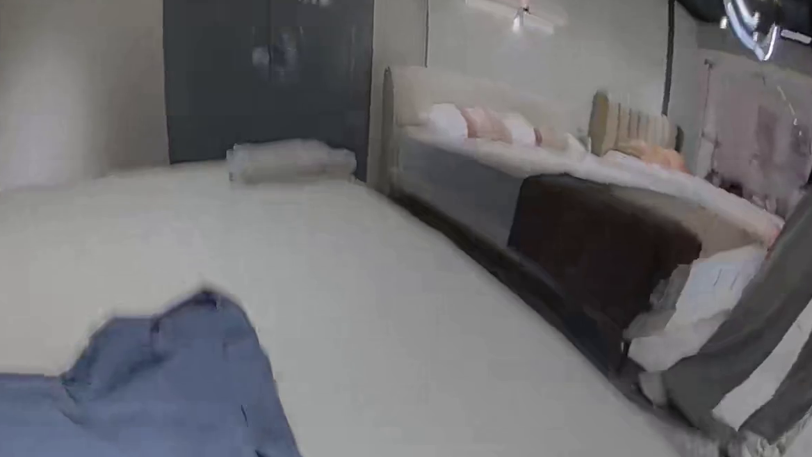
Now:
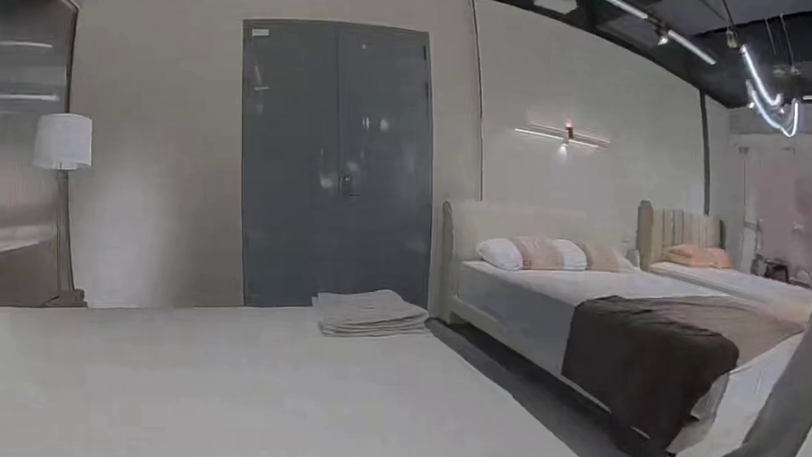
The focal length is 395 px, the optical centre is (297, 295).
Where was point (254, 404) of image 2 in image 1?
[132, 258]
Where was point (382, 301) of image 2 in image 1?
[303, 149]
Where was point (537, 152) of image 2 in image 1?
[488, 27]
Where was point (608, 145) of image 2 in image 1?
[566, 28]
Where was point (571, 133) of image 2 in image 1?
[526, 11]
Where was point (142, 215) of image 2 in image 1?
[59, 100]
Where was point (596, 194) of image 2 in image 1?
[549, 77]
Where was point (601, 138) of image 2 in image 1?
[559, 20]
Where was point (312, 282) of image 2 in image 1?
hidden
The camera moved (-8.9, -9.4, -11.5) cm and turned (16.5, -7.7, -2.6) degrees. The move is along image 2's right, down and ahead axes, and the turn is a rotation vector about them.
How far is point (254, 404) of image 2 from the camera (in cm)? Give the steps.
Match in image 1: (132, 258)
Lens distortion: too large to triangulate
Depth ≈ 66.9 cm
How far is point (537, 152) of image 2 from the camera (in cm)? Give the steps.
Match in image 1: (488, 27)
Lens distortion: too large to triangulate
Depth ≈ 283.7 cm
